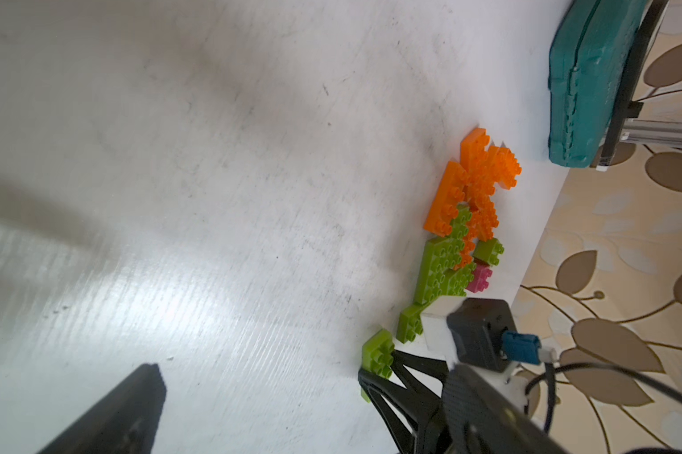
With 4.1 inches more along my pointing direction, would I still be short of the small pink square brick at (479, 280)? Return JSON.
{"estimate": true}
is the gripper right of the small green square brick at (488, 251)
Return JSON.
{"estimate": false}
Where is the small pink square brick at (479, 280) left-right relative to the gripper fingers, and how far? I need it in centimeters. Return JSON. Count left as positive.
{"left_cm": -22.3}
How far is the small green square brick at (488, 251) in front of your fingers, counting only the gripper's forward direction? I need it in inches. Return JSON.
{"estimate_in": 10.2}
